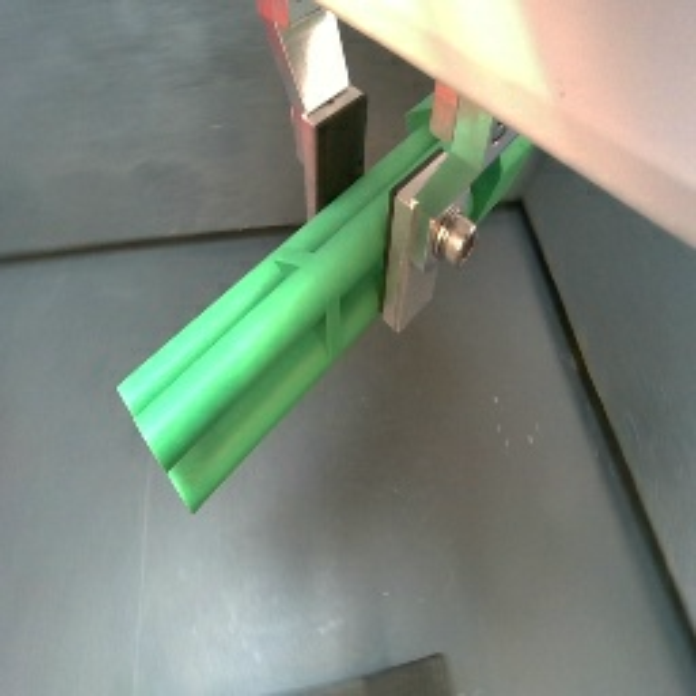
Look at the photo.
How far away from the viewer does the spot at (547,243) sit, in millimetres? Approximately 278 mm.
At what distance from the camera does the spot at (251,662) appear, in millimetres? That's 190 mm.
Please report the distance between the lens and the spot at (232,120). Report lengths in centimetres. Roughly 27.1 cm from the viewpoint.
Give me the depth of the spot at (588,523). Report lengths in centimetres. About 21.7 cm from the camera.
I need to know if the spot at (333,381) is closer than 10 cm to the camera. No.
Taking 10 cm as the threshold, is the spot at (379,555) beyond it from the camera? Yes.
